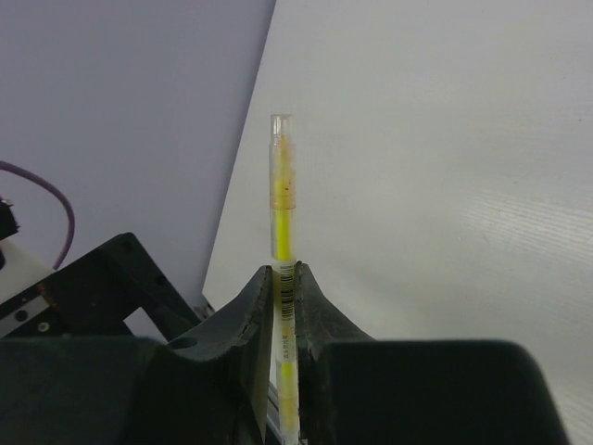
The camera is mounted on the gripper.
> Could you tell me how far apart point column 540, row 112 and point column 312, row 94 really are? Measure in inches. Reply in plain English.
The actual distance between point column 540, row 112 and point column 312, row 94 is close to 12.9 in.
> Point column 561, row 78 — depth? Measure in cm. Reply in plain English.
Point column 561, row 78 sits 27.1 cm from the camera.
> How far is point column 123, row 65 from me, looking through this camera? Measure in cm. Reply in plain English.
Point column 123, row 65 lies at roughly 60.6 cm from the camera.
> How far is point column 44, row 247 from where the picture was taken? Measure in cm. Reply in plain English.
From where the picture was taken, point column 44, row 247 is about 62.1 cm away.
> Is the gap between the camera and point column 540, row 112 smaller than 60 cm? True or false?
True.
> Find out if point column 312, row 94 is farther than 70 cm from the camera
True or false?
False.
